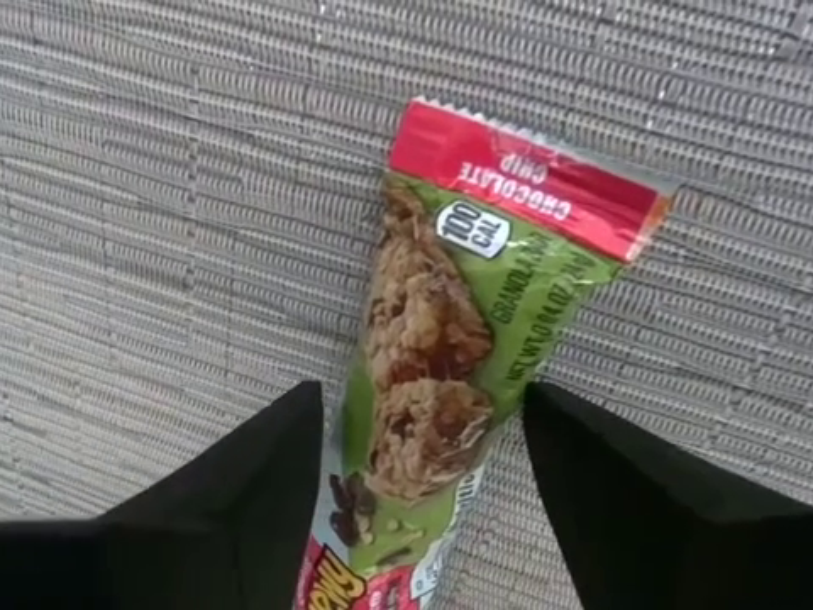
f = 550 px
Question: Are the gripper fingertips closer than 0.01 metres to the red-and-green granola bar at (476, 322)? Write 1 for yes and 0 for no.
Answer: 0

